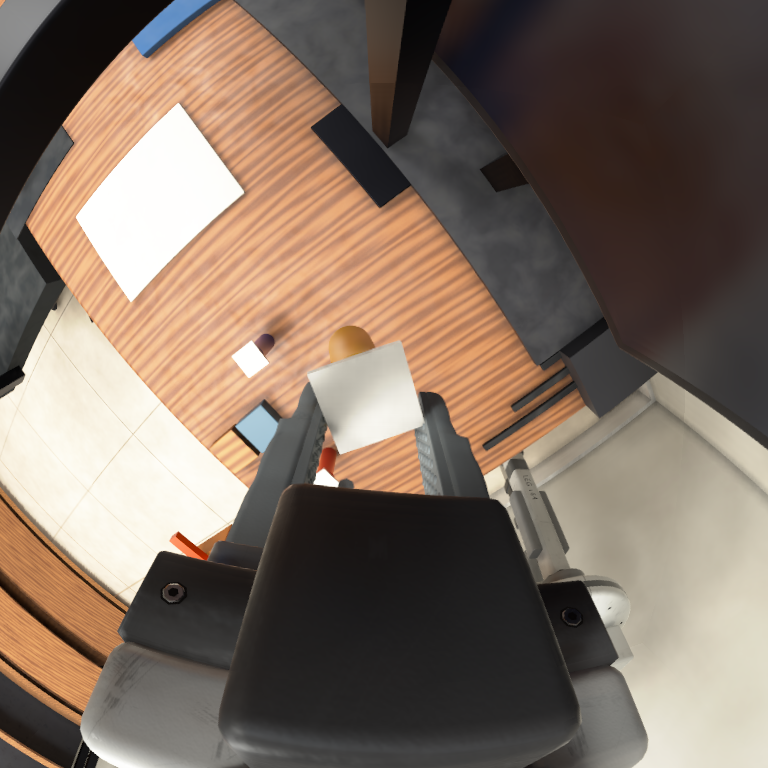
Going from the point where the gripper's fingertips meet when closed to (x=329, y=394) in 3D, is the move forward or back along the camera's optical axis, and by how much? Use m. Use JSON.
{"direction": "back", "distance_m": 0.035}

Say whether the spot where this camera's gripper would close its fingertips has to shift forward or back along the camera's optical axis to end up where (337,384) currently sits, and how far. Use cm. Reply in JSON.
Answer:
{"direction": "back", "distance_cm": 3.6}

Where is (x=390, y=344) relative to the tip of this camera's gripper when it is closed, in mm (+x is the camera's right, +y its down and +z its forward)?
(7, -22, -37)

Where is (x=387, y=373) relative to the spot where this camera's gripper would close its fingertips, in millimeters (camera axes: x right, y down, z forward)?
(6, -12, -35)

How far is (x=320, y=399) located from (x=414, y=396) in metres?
0.03

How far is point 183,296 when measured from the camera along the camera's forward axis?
0.48m

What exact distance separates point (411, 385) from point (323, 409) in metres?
0.03

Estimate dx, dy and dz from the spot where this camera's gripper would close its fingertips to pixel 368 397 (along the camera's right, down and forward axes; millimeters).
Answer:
(-1, -4, -33)

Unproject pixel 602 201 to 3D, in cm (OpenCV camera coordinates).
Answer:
(15.0, -12.5, 21.3)

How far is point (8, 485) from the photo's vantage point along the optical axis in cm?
158.1

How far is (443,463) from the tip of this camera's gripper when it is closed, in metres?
0.06

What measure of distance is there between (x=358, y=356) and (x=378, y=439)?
33 millimetres

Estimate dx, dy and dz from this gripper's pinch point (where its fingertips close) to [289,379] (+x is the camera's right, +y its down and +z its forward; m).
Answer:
(-0.130, -0.015, 0.367)

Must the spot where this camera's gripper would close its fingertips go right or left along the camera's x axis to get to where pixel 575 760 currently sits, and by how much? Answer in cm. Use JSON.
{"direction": "right", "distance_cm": 3.0}

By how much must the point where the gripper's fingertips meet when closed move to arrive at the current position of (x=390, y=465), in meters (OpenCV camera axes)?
(0.015, 0.120, 0.426)

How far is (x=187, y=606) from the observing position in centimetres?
4.7

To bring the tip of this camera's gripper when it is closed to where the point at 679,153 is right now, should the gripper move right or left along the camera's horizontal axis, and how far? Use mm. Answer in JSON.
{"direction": "right", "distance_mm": 141}

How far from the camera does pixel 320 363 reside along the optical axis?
527 mm

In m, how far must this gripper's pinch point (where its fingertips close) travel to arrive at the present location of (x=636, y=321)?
0.26

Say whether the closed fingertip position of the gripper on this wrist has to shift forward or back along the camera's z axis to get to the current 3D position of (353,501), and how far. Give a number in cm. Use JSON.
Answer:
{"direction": "back", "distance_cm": 12.2}
